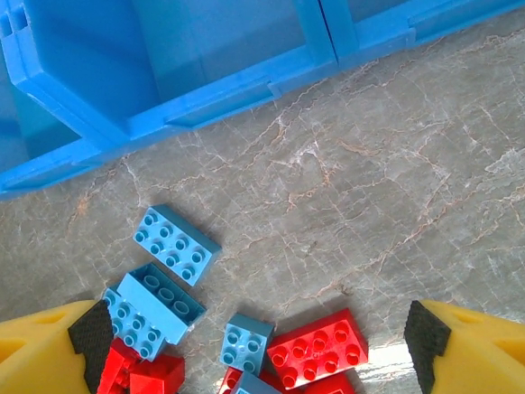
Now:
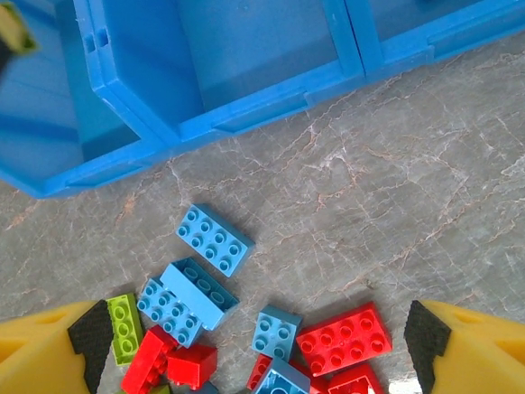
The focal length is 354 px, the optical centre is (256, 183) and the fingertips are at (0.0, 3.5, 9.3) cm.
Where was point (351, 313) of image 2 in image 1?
[325, 323]
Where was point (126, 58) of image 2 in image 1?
[53, 44]
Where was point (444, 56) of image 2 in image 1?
[425, 39]
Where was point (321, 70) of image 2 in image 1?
[287, 56]
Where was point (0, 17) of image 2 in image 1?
out of view
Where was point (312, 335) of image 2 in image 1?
[284, 347]
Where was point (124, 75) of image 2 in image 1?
[50, 65]
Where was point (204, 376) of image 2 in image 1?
[171, 389]
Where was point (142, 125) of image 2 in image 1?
[82, 122]
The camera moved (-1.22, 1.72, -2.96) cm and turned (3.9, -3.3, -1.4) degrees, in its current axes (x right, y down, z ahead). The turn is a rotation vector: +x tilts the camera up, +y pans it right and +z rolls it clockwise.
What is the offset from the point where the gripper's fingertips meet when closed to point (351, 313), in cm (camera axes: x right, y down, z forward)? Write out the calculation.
Match in image 1: (325, 323)
Lens distortion: small
Corrected for the turn = (325, 323) rotated by (-3.9, 3.3, 1.4) degrees = (345, 356)
Disparity in y = 356 - 313 = 43 px
Pixels from centre = 356 - 183 = 173 px
Depth = (focal length * move down - pixels from centre * move ahead) / disparity = (354 * 1.72 - 173 * (-2.96)) / 43 = (608.88 - (-512.08)) / 43 = 1120.96 / 43 = 26.1 cm
Right of the camera = (x - centre x) * depth / focal length = (351 - 256) * 26.1 / 354 = 7.0 cm
Down from the camera = (y - centre y) * depth / focal length = (313 - 183) * 26.1 / 354 = 9.6 cm
From the fingertips = (right, down, depth) - fingertips = (7.0, 9.6, 26.1) - (0.0, 3.5, 9.3) = (7.0, 6.1, 16.8) cm
Between the fingers? no
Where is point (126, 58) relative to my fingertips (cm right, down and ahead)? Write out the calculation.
Match in image 1: (53, 44)
Lens distortion: small
Corrected for the turn = (53, 44) rotated by (-3.9, 3.3, 1.4) degrees = (87, 70)
Disparity in x = 87 - 126 = -39 px
Pixels from centre = 87 - 256 = -169 px
Depth = (focal length * move right - pixels from centre * move ahead) / disparity = (354 * (-1.22) - (-169) * (-2.96)) / (-39) = (-431.88 - 500.24) / (-39) = -932.12 / (-39) = 23.9 cm
Right of the camera = (x - centre x) * depth / focal length = (126 - 256) * 23.9 / 354 = -8.8 cm
Down from the camera = (y - centre y) * depth / focal length = (58 - 183) * 23.9 / 354 = -8.4 cm
From the fingertips = (right, down, depth) - fingertips = (-8.8, -8.4, 23.9) - (0.0, 3.5, 9.3) = (-8.8, -11.9, 14.6) cm
Between the fingers? no
